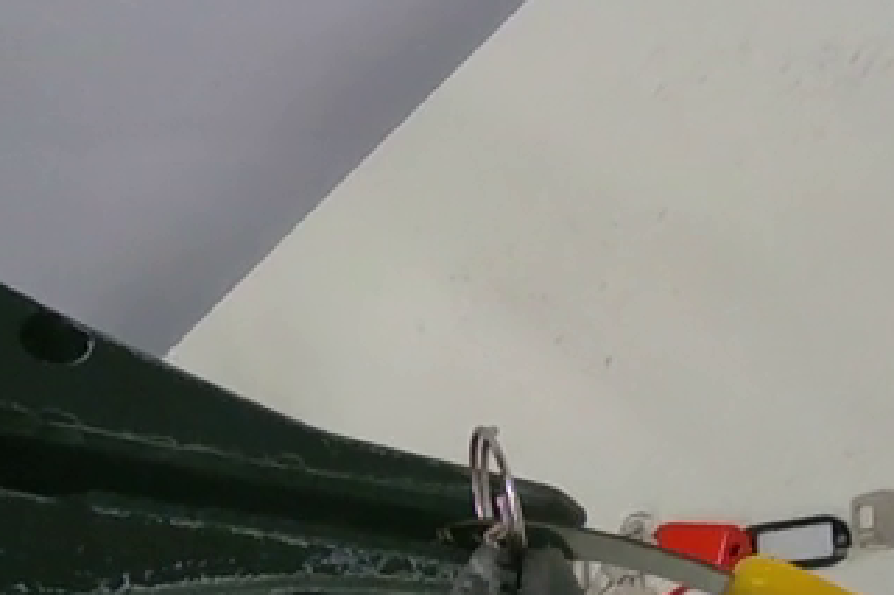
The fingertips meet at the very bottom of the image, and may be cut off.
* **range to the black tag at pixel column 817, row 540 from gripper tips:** 29.9 centimetres
